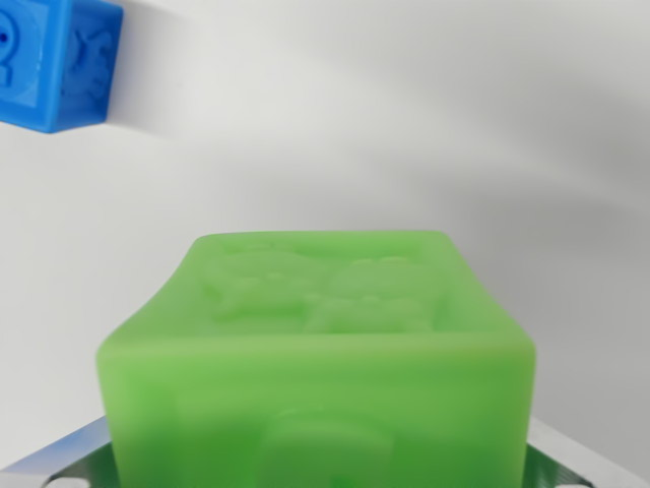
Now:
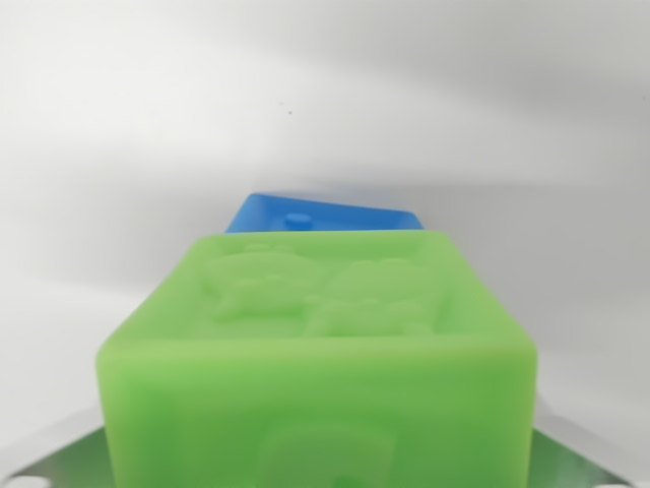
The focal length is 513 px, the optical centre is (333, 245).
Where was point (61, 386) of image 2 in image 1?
out of view
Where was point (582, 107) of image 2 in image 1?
out of view
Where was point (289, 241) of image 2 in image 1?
moved
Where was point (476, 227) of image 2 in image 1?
[169, 26]
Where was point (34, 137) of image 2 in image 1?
out of view
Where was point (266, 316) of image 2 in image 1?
moved
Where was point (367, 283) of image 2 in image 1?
moved
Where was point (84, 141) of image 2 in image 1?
out of view
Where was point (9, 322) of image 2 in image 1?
out of view
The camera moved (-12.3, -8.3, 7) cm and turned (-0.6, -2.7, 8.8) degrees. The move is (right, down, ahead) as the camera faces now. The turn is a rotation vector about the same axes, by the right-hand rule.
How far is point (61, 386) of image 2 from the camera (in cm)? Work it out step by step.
Match in image 1: out of view, so can't triangulate
Depth ≈ 18.4 cm
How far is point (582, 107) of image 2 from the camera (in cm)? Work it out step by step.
Match in image 1: out of view, so can't triangulate
Depth ≈ 15.4 cm
